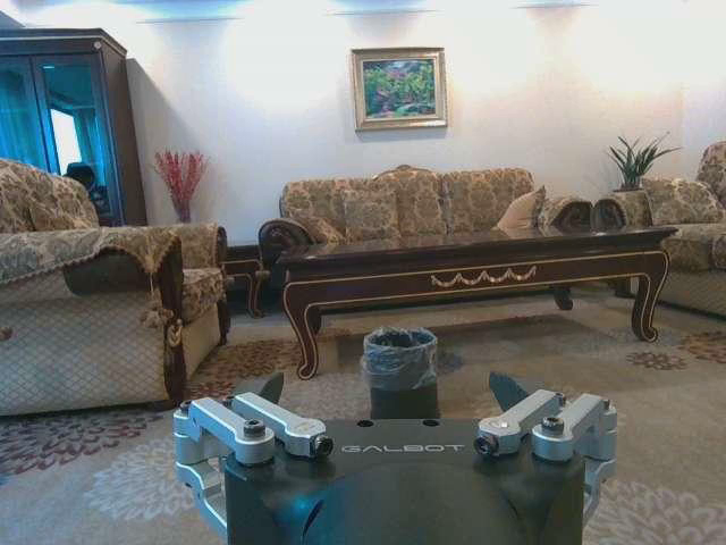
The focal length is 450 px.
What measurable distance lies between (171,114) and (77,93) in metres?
0.660

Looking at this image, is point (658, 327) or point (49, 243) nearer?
point (49, 243)

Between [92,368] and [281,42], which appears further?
[281,42]

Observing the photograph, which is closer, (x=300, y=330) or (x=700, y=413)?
(x=700, y=413)

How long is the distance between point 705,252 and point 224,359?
2443 mm

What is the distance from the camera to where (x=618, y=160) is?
150.91 inches

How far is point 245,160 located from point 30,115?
1544 mm

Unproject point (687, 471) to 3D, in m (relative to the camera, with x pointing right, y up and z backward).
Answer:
(0.778, -0.465, -1.064)

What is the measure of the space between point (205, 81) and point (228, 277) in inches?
74.65

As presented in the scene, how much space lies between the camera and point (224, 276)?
98.29 inches

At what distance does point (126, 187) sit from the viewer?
3429 millimetres

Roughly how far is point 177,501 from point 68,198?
1.721 meters

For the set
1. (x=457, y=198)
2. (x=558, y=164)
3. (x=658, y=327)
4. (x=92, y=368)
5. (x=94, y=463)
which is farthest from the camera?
(x=558, y=164)

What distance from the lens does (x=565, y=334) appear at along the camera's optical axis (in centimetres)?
221.3

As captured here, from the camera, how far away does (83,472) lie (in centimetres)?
125.8

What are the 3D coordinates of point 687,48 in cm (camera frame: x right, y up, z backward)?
(287.7, 204.0, -394.1)

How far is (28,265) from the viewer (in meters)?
1.376

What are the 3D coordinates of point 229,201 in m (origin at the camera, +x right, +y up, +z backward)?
(-1.139, 0.648, -3.785)

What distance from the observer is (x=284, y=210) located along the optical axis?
351.5cm

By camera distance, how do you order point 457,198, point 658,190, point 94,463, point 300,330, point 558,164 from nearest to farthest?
point 94,463, point 300,330, point 658,190, point 457,198, point 558,164

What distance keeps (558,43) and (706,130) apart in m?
1.468

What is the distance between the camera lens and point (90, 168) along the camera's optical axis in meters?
3.352

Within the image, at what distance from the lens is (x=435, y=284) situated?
1880 mm
